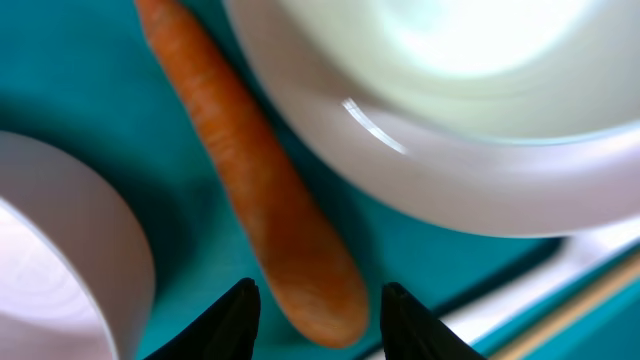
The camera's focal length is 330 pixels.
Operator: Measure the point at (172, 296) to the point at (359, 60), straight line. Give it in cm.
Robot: About 11.7 cm
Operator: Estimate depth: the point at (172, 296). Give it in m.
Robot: About 0.133 m
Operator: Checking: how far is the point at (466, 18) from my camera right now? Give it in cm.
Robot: About 9.8 cm
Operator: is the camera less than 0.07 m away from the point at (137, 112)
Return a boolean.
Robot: False
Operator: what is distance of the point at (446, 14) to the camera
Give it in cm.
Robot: About 9.7 cm
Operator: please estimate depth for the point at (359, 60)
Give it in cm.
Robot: About 9.6 cm
